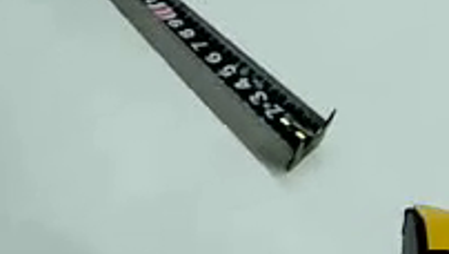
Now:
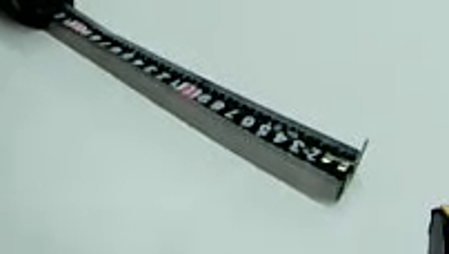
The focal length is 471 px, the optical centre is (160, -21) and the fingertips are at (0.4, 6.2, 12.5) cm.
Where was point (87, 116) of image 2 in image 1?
[64, 22]
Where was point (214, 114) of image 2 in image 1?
[181, 43]
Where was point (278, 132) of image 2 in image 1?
[243, 77]
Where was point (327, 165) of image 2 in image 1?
[285, 128]
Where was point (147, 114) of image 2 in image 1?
[119, 30]
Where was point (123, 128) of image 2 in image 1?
[94, 41]
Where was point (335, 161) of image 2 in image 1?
[295, 125]
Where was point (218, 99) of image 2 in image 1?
[190, 27]
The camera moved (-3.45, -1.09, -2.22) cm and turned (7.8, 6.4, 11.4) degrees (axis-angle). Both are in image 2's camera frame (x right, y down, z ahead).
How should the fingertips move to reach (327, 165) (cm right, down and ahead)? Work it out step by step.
Same point in image 1: (285, 128)
Lens distortion: too large to triangulate
Depth by eye ≈ 20.2 cm
Right of the camera ≈ 8.0 cm
Down from the camera ≈ 8.9 cm
From the fingertips = (right, down, depth) - fingertips = (8.0, 8.9, 20.2) - (0.4, 6.2, 12.5) = (7.6, 2.7, 7.7) cm
Is that point where the fingertips would close? no
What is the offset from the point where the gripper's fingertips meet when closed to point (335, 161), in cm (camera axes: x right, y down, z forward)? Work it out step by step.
Same point in image 1: (295, 125)
Lens distortion: too large to triangulate
Depth by eye ≈ 20.4 cm
Right of the camera ≈ 8.4 cm
Down from the camera ≈ 8.7 cm
From the fingertips = (right, down, depth) - fingertips = (8.4, 8.7, 20.4) - (0.4, 6.2, 12.5) = (8.0, 2.5, 7.9) cm
Is that point where the fingertips would close? no
